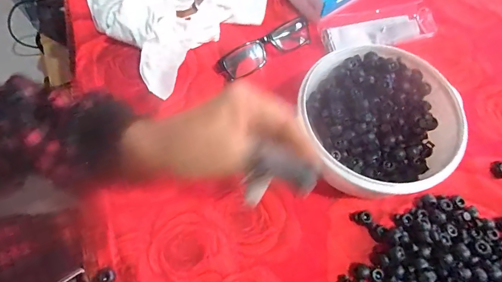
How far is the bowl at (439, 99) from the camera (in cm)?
38.7
